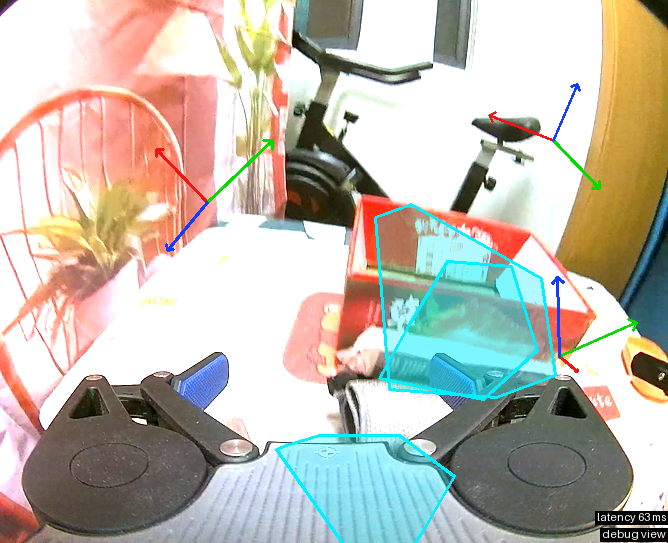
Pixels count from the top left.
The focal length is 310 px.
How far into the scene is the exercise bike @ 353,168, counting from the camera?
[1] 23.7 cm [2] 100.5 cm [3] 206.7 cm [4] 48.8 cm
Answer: [2] 100.5 cm
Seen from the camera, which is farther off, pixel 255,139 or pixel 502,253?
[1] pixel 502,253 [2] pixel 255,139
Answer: [2] pixel 255,139
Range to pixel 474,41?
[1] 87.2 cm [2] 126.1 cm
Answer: [1] 87.2 cm
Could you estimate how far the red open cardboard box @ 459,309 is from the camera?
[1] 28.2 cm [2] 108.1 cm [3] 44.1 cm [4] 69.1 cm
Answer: [1] 28.2 cm
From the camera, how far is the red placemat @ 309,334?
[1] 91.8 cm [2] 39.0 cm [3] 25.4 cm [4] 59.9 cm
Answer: [2] 39.0 cm
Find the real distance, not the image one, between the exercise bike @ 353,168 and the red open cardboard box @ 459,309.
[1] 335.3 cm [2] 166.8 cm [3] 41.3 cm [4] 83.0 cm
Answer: [4] 83.0 cm
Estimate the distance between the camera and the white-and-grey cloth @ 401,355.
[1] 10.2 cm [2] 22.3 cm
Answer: [2] 22.3 cm
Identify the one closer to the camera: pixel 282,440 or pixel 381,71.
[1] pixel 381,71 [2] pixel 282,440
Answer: [2] pixel 282,440
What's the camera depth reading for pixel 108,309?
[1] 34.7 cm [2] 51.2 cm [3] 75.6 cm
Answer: [1] 34.7 cm
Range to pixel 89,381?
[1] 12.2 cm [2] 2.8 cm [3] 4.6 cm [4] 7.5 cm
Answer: [4] 7.5 cm
